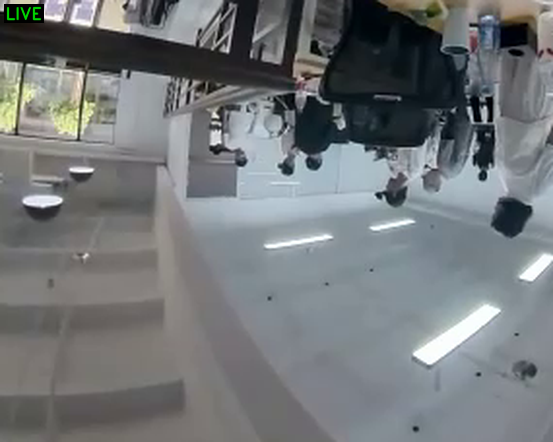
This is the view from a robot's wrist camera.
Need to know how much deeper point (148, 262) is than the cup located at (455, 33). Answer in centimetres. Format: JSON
{"answer_cm": 455}
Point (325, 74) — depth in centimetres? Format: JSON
{"answer_cm": 97}
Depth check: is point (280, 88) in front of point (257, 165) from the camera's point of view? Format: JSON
{"answer": true}
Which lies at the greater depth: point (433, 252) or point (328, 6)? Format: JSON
{"answer": "point (433, 252)"}
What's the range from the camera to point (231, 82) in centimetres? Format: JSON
{"answer_cm": 76}
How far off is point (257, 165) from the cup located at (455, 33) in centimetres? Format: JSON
{"answer_cm": 456}
